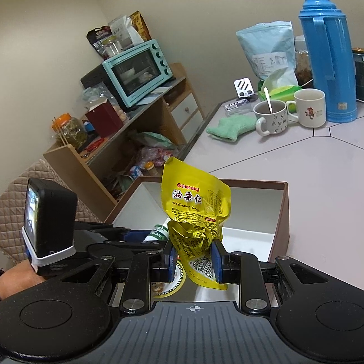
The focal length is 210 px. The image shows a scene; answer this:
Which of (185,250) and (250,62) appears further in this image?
(250,62)

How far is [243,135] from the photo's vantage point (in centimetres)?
53.4

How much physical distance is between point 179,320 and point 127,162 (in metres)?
1.234

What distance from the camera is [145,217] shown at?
373 mm

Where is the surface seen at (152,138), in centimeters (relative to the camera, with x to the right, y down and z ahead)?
(-16.5, -24.1, 112.8)

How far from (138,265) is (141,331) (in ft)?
0.132

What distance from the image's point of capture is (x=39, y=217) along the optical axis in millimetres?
131

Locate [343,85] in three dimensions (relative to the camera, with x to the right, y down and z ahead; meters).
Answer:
(0.377, -0.240, 0.346)

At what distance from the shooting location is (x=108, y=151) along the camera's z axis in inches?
48.72

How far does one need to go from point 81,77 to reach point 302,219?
1299 millimetres

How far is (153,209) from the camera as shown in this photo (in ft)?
1.273

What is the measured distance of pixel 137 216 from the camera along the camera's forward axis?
0.355m

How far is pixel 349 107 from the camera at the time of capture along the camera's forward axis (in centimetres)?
37.6

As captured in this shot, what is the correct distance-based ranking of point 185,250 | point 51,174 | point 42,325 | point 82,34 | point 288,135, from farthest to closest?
point 82,34
point 51,174
point 288,135
point 185,250
point 42,325

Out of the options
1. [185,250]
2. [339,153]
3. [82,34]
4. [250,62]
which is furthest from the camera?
[82,34]

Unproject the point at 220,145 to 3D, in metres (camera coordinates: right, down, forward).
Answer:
(0.102, -0.100, 0.548)

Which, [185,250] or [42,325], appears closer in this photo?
[42,325]

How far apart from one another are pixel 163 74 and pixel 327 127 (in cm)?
102.8

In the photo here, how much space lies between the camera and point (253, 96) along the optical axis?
64.3cm

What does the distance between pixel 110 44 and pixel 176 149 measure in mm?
796

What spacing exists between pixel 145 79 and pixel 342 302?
125.9cm

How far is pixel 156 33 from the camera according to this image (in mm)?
1075
